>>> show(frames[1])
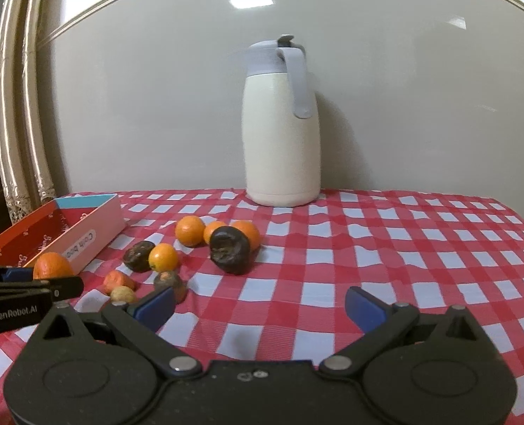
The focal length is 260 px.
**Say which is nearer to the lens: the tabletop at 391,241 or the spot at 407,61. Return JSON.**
{"estimate": "tabletop at 391,241"}

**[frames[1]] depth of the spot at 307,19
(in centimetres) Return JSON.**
{"estimate_cm": 40}

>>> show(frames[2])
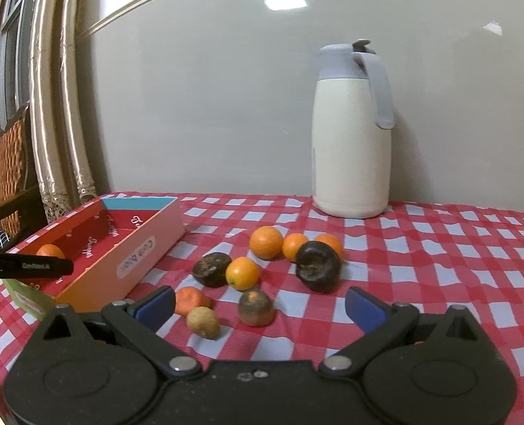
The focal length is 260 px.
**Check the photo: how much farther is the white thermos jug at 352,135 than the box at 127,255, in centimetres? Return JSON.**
{"estimate_cm": 9}

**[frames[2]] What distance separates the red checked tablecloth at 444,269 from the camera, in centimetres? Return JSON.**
{"estimate_cm": 24}

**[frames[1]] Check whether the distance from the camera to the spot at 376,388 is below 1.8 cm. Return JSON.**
{"estimate": false}

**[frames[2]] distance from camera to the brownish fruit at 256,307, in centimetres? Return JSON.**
{"estimate_cm": 20}

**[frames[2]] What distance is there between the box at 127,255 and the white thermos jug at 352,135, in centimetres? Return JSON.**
{"estimate_cm": 32}

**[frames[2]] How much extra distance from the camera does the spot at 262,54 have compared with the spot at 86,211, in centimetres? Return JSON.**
{"estimate_cm": 10}

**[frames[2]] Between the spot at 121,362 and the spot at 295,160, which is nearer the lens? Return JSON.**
{"estimate": "spot at 121,362"}

